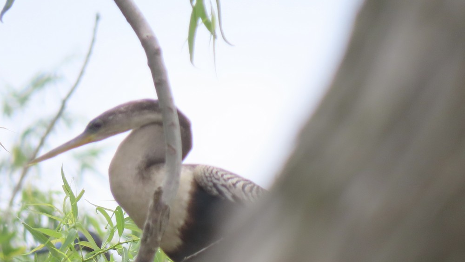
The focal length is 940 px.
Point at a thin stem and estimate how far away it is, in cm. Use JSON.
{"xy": [56, 116], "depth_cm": 121.2}
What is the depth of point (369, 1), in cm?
40.7
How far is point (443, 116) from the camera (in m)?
0.40
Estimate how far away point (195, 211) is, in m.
0.73
